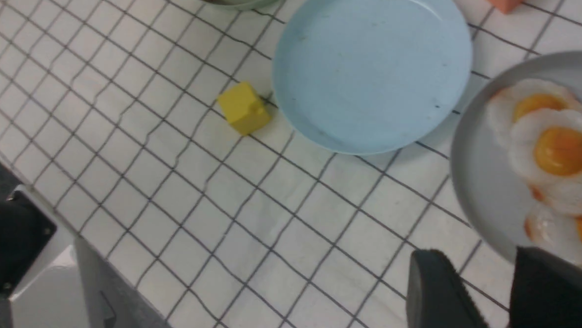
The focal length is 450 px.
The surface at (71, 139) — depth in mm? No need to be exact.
Approximately 540 millimeters.
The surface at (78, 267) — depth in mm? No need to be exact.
Approximately 492 millimeters.
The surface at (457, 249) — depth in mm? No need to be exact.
Approximately 362 millimeters.
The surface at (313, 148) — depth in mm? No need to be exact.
Approximately 431 millimeters.
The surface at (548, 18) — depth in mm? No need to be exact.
Approximately 392 millimeters.
